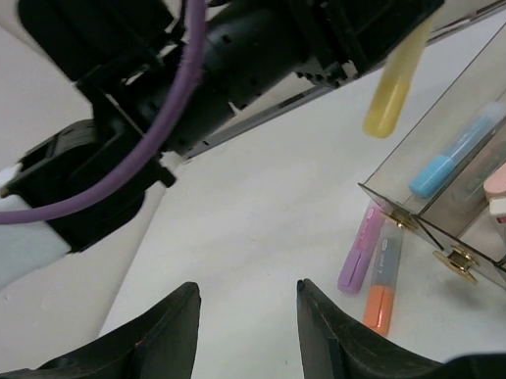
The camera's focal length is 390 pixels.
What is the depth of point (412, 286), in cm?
35.3
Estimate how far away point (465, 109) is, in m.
0.376
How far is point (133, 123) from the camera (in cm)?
21.7
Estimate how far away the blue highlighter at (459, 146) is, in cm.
39.6
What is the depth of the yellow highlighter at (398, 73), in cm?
24.2
